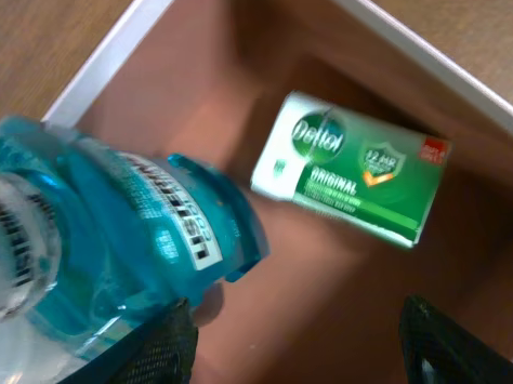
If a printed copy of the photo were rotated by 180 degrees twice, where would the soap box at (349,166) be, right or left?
right

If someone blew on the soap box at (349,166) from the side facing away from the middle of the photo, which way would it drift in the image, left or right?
left

